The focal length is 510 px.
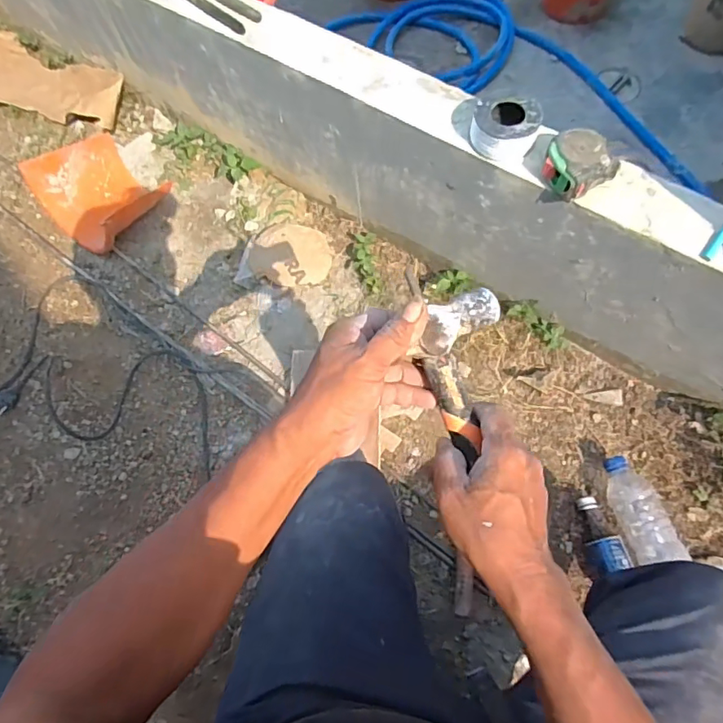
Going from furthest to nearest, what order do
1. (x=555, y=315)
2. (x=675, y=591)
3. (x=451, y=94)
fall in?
(x=555, y=315), (x=451, y=94), (x=675, y=591)

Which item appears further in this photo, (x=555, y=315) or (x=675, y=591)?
(x=555, y=315)

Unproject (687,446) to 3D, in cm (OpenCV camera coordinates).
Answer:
(52.6, 13.7, 83.7)

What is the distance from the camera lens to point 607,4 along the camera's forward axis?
1212mm

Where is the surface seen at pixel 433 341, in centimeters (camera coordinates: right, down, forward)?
(5.7, -1.6, 40.9)

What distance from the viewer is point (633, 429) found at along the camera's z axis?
0.860 metres

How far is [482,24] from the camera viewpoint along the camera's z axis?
4.164 ft

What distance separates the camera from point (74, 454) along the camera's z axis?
35.35 inches

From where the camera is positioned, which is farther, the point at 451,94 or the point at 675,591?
the point at 451,94

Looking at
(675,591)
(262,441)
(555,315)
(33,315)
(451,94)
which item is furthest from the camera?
(33,315)

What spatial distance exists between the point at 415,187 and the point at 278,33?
1.030ft

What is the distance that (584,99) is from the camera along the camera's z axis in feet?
3.845

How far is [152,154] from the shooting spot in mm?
1125

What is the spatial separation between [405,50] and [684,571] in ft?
4.100

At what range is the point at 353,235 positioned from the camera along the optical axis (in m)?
1.035

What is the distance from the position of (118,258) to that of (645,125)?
3.780ft

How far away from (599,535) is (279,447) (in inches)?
24.07

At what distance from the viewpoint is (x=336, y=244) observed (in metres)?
1.032

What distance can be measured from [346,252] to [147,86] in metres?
0.566

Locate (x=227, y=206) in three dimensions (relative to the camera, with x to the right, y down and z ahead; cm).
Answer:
(-28.6, -33.0, 109.0)

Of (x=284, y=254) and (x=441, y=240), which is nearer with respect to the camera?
(x=441, y=240)

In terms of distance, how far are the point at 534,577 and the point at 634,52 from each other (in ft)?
4.342

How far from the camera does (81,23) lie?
3.347 feet
